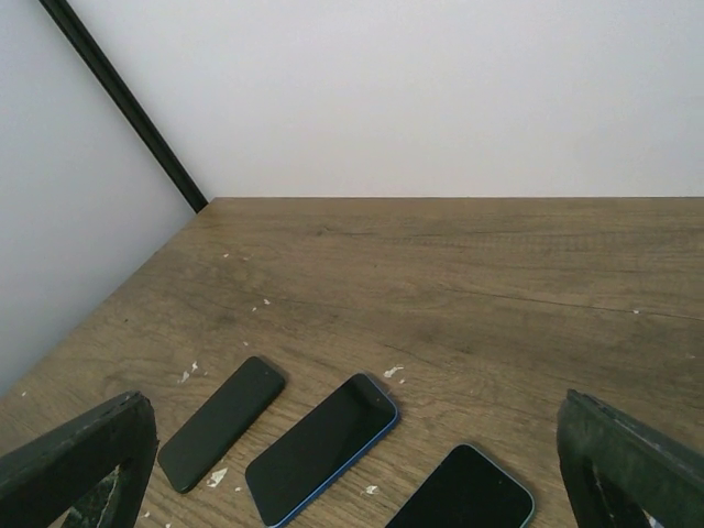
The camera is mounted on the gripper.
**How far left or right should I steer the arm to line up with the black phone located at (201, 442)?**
0.159 m to the left.

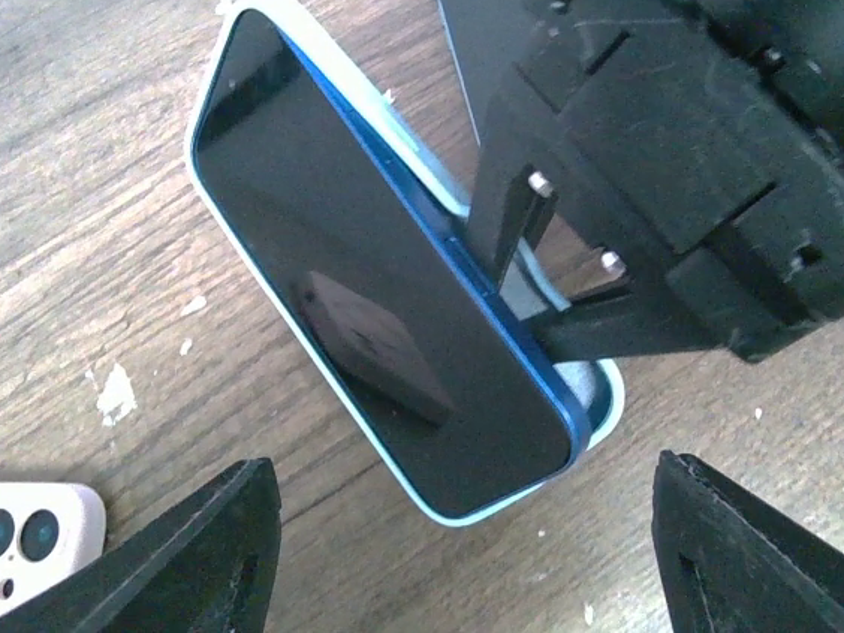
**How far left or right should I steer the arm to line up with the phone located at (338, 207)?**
0.034 m to the left.

